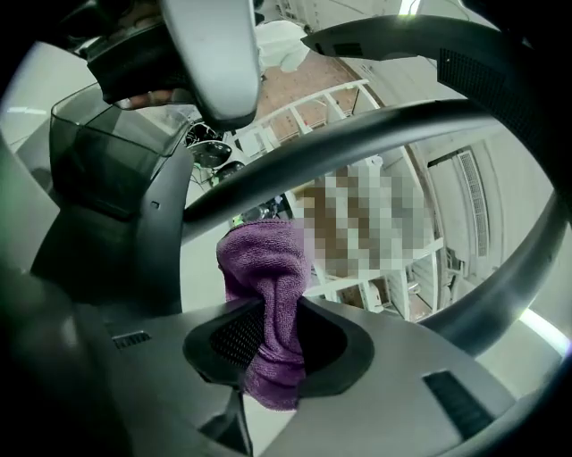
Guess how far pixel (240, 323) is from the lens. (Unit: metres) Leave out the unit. 0.071
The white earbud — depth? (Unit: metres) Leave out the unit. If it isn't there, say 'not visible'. not visible
